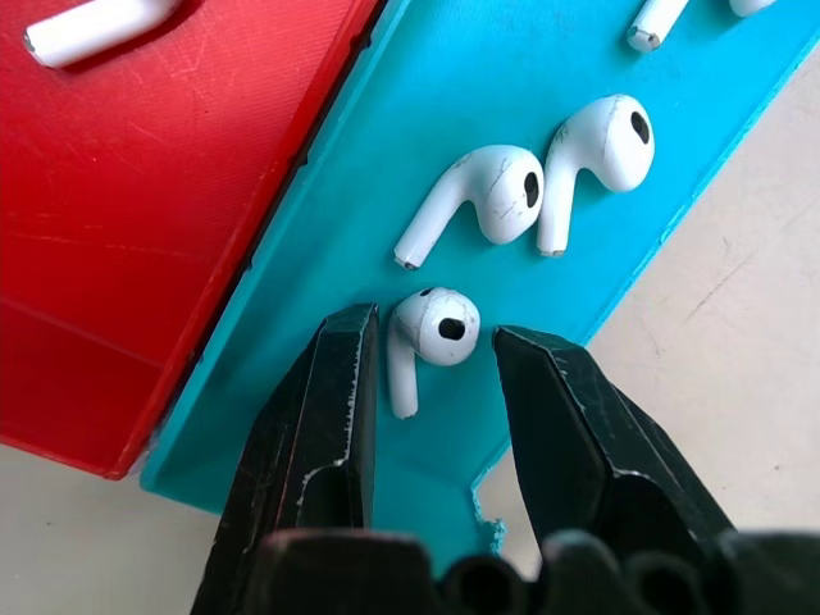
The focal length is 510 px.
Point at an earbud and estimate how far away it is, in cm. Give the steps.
Position in the image: (433, 326)
Edges: (391, 319), (441, 366)
Size in pixels = sqrt((441 - 391)^2 + (366 - 319)^2) = 69 px
True size: about 1.3 cm
Depth = focal length * true size / size in pixels = 510 * 1.3 / 69 = 9.6 cm
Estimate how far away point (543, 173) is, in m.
0.094
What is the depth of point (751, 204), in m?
0.109
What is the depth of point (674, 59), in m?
0.095
